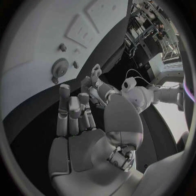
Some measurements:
camera-to-point at (54, 79) distance:
14.9 cm
the small gear at (59, 68)-the point at (96, 53) closer to camera:
The small gear at (59, 68)
deeper object, the point at (95, 42) vs the point at (97, 55):
The point at (97, 55)
depth of the point at (85, 62):
27.4 cm
the point at (97, 59) depth value:
36.4 cm
spatial distance the point at (97, 55) to the small gear at (59, 68):
26.0 cm
range the point at (54, 79) to the point at (96, 53):
24.6 cm
